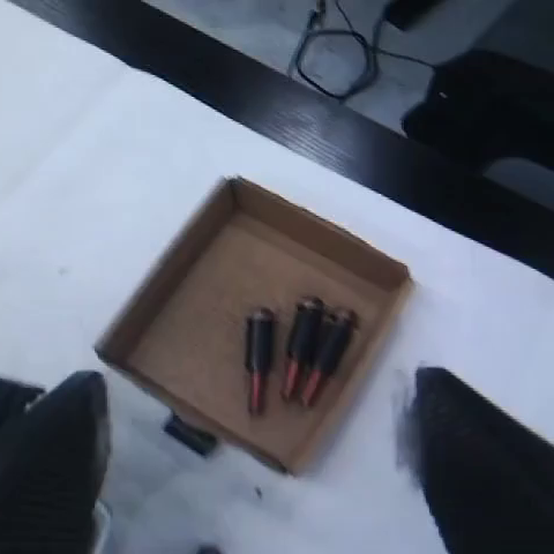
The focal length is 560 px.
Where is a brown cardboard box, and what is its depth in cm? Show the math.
Position in the image: (180, 305)
Opposite edges: (196, 423), (321, 217)
Size in the image = sqrt((321 - 196)^2 + (423 - 217)^2) = 241 px
Physical size: about 15.8 cm
Distance from the camera = focal length * physical size / size in the image = 560 * 15.8 / 241 = 36.7 cm
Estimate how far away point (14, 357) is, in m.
0.396
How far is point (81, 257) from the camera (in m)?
0.422
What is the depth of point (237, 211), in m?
0.432
